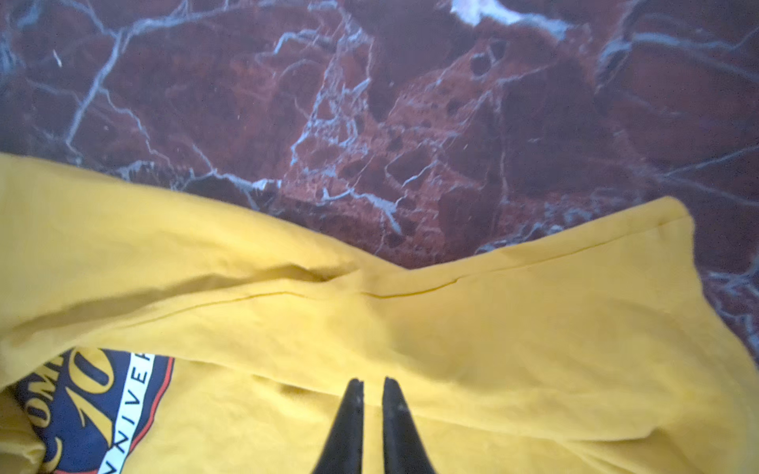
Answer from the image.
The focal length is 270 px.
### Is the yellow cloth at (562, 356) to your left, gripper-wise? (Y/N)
N

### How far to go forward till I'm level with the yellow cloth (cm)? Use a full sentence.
For the fingertips to be even with the yellow cloth, the arm must advance 3.0 cm.

